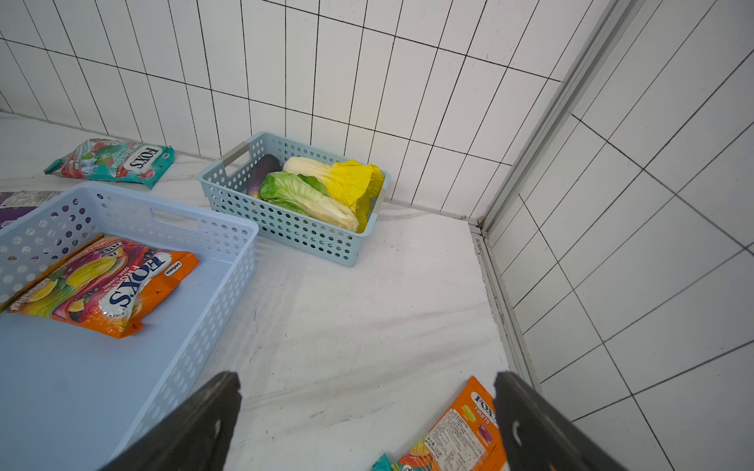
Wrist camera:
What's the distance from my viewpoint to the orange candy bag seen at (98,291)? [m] 0.315 metres
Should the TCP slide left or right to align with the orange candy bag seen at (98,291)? left
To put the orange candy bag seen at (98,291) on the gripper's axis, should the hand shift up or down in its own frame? down
